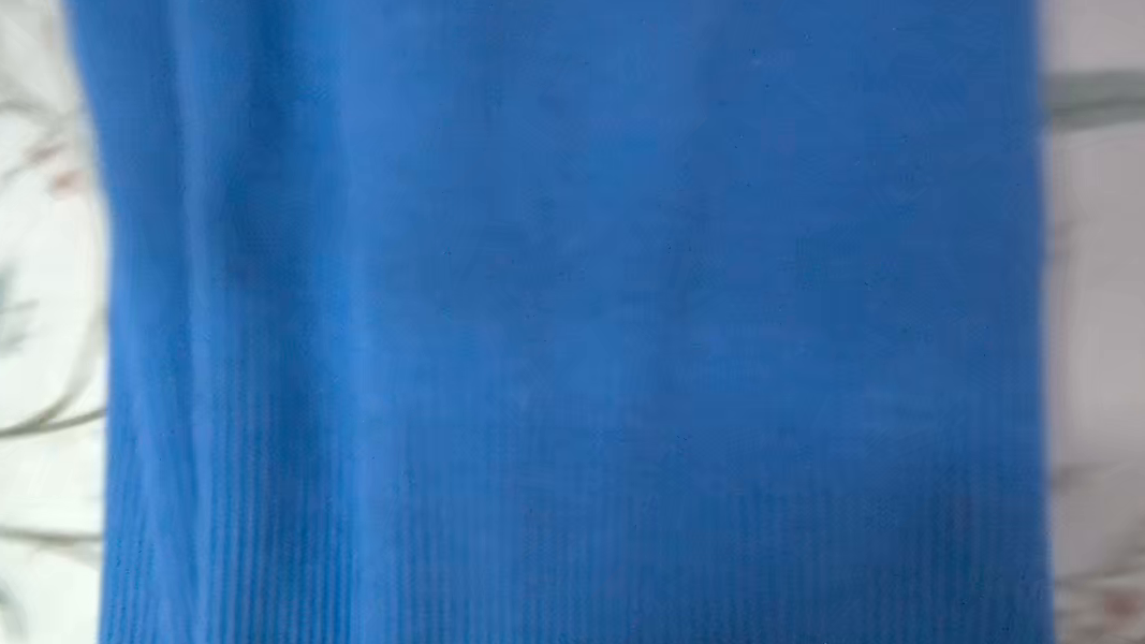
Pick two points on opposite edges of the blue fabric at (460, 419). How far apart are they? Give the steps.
Physical span ≈ 13.5 cm
Edge pixels: (110, 430), (1039, 402)
Span in pixels = √((1039 - 110)² + (430 - 402)²) = 929 px
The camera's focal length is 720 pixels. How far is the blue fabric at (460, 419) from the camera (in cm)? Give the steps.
Distance = focal length · physical span / span in pixels = 720 · 13.5 / 929 = 10.5 cm
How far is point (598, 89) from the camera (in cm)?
9.5
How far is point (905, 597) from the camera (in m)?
0.09
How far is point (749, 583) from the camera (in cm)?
9.6
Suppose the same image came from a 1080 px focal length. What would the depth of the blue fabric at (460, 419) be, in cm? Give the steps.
Distance = focal length · physical span / span in pixels = 1080 · 13.5 / 929 = 15.7 cm
